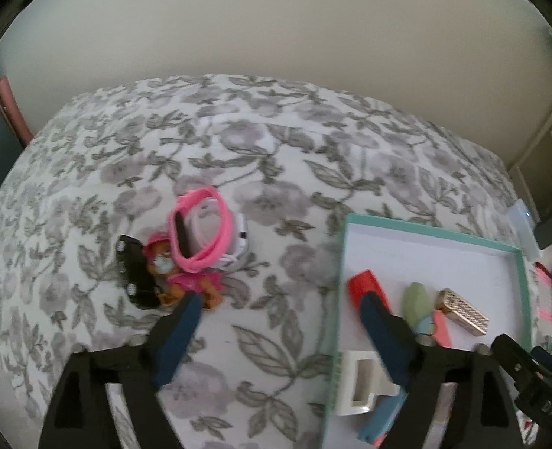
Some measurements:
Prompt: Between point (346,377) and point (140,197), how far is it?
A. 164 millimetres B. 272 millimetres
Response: B

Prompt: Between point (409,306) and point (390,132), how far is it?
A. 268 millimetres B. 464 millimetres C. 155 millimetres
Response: A

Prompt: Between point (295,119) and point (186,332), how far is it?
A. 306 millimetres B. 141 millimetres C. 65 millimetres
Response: A

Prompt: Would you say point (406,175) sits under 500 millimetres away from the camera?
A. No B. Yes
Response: B

